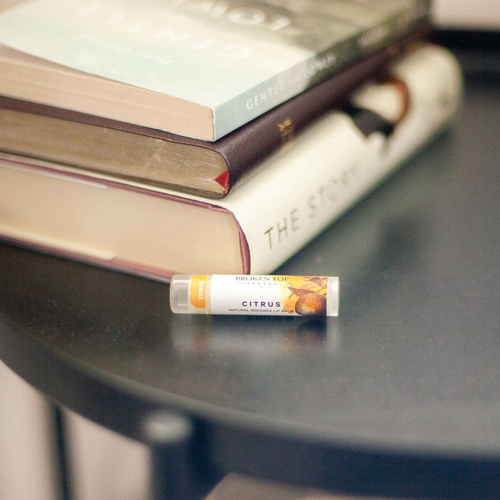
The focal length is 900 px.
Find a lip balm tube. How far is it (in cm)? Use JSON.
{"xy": [254, 294], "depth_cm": 35.9}
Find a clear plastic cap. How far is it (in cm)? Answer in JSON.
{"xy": [183, 296], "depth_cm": 36.2}
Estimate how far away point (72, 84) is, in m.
0.366
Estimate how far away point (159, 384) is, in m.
0.328
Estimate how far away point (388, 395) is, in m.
0.324
